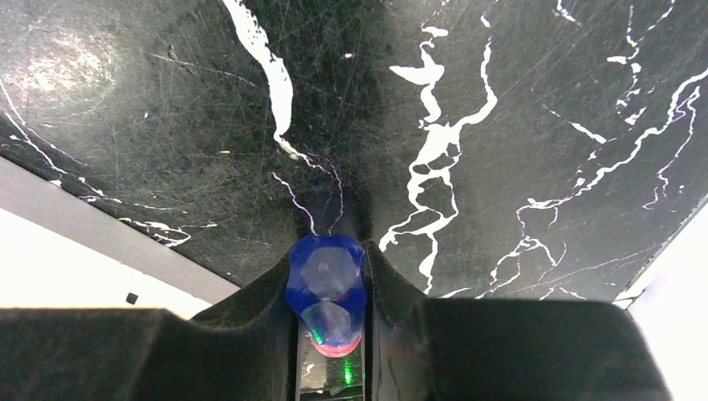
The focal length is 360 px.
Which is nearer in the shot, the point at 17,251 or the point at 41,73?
the point at 41,73

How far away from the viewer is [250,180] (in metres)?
0.117

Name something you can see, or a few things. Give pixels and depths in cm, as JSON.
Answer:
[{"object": "table", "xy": [225, 192], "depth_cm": 12.1}]

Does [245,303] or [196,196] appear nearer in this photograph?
[245,303]

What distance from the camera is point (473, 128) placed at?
108mm

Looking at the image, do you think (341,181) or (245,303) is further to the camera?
(341,181)

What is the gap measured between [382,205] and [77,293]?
12.6 cm

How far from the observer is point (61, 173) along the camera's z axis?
0.352 ft

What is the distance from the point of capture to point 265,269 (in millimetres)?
162

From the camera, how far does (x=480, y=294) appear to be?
0.211 meters

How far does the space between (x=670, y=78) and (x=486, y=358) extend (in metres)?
0.114

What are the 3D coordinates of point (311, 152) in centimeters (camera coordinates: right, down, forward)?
(-1.3, -1.6, 11.0)

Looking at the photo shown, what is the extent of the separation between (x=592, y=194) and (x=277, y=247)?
12.8cm

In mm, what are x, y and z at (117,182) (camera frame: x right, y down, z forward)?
(-74, -7, 112)

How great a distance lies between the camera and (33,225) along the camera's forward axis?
0.347 ft

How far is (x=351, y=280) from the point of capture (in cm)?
11.5

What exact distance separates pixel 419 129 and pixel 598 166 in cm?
7.2

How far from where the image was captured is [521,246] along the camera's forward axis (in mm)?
169
